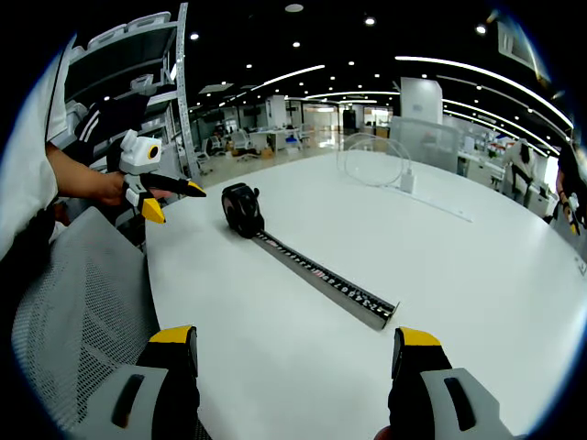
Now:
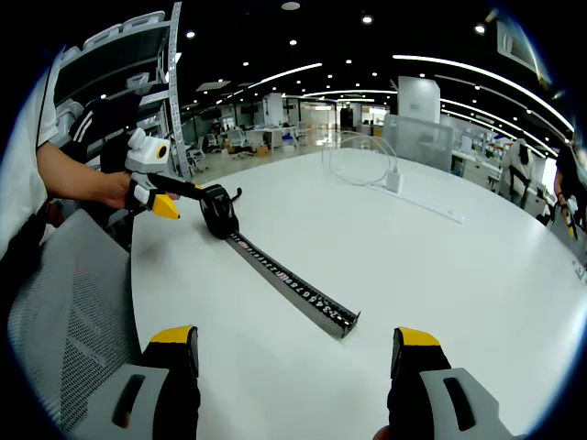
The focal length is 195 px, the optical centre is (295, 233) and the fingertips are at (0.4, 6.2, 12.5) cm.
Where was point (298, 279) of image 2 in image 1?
[335, 275]
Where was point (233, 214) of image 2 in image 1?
[258, 213]
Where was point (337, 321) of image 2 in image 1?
[377, 313]
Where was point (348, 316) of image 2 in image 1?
[387, 308]
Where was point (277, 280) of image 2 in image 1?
[313, 276]
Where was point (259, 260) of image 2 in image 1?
[291, 258]
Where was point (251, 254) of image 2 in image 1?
[282, 252]
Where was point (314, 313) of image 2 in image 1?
[353, 306]
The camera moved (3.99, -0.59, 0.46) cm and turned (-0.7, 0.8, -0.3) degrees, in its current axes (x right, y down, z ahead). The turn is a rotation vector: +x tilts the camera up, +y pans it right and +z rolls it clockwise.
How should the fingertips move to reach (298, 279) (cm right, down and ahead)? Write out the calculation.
In image 1: (335, 275)
Lens distortion: small
Corrected for the turn = (335, 275) rotated by (0.7, -0.8, 0.3) degrees = (332, 273)
Shift in x = 332 - 298 = 34 px
Pixels from centre = 332 - 295 = 37 px
Depth = (focal length · move right - pixels from centre · move ahead) / shift = (195 · 3.99 - 37 · 0.46) / 34 = (778.05 - 17.02) / 34 = 761.03 / 34 = 22.4 cm
Right of the camera = (x - centre x) · depth / focal length = (298 - 295) · 22.4 / 195 = 0.3 cm
Down from the camera = (y - centre y) · depth / focal length = (279 - 233) · 22.4 / 195 = 5.3 cm
Offset = (right, down, depth) - fingertips = (0.3, 5.3, 22.4) - (0.4, 6.2, 12.5) = (-0.1, -0.9, 9.9) cm
Would closing now pinch that exact spot? no
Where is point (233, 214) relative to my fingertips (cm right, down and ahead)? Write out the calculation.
In image 1: (258, 213)
Lens distortion: too large to triangulate
Estimated depth ≈ 31.8 cm
Right of the camera ≈ -10.6 cm
Down from the camera ≈ -3.1 cm
Offset = (right, down, depth) - fingertips = (-10.6, -3.1, 31.8) - (0.4, 6.2, 12.5) = (-11.0, -9.3, 19.3) cm
Would closing now pinch that exact spot? no
